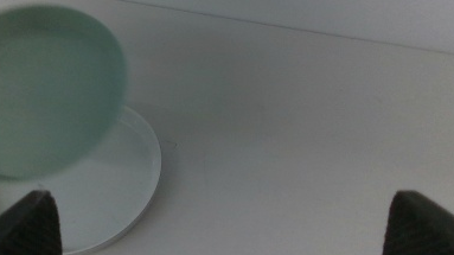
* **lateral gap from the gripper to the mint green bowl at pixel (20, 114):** 16.2 cm to the left
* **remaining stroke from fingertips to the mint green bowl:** 33.9 cm
